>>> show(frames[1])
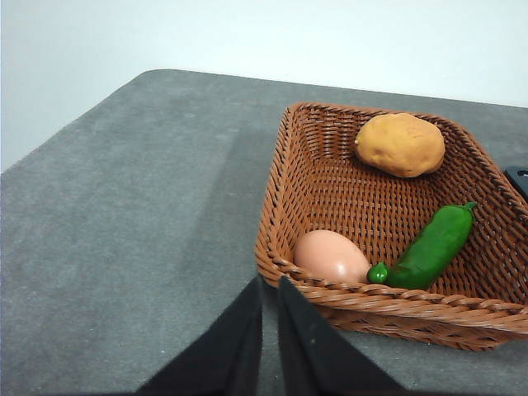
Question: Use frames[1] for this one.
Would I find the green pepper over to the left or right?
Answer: right

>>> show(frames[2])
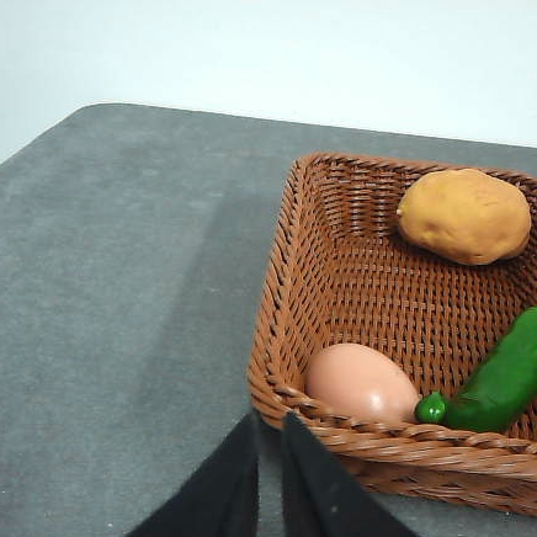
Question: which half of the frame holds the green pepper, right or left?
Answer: right

